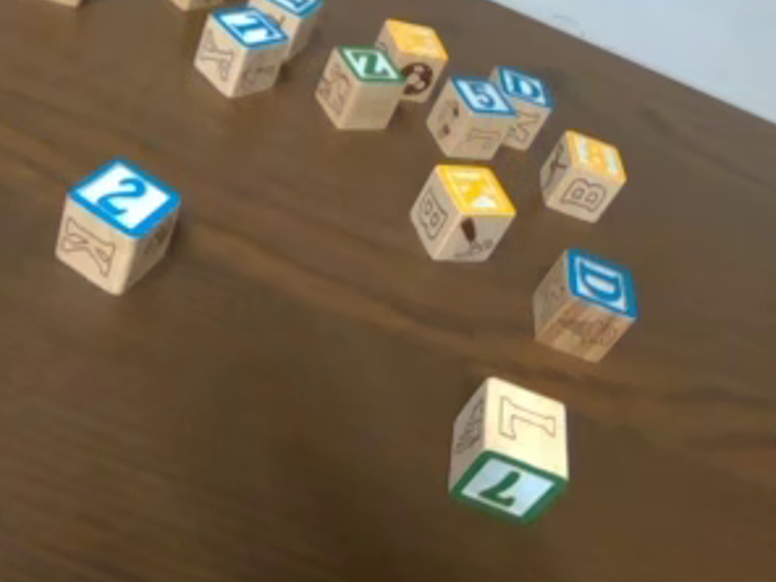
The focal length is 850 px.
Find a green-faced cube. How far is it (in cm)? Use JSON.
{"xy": [509, 467], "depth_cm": 27.1}
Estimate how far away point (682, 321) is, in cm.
40.5
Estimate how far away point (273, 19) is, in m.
0.433
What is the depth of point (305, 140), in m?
0.406
